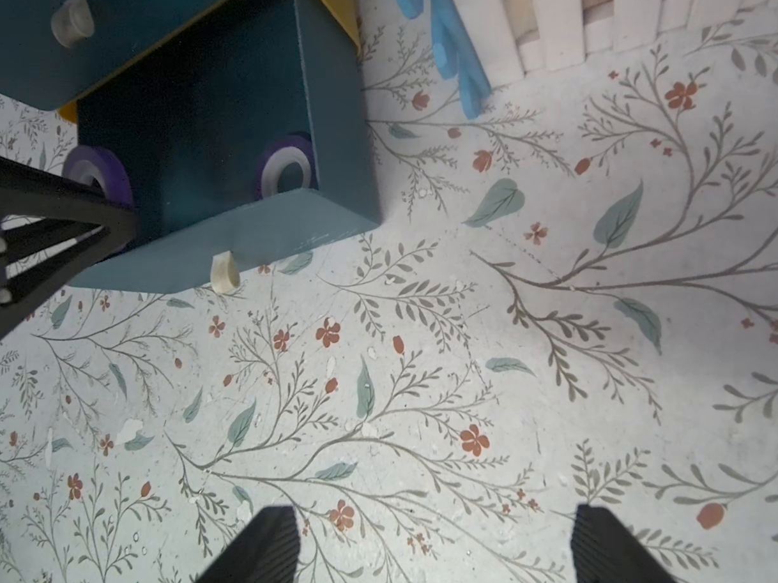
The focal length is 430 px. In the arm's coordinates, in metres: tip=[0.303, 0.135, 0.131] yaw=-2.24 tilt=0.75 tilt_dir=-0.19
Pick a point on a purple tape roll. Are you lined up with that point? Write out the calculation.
Purple tape roll: at (91, 165)
Where the gripper would land if lowered straight down: (535, 451)
Error right in the picture ≈ -0.221 m
Error up in the picture ≈ 0.138 m
Picture right, in the arm's axes = (cos(yaw), sin(yaw)) = (cos(-2.24), sin(-2.24)) = (-0.620, -0.784)
Picture up, in the arm's axes = (-sin(yaw), cos(yaw)) = (0.784, -0.620)
Move = error right × picture right + error up × picture up = -0.221 × (-0.620, -0.784) + 0.138 × (0.784, -0.620) = (0.245, 0.088) m
Goal = tip + move = (0.303, 0.135) + (0.245, 0.088) = (0.548, 0.223) m
Distance to move = √(0.245² + 0.088²) = 0.260 m
Lined up (within 0.02 m)? 0.260 ≥ 0.02, so no
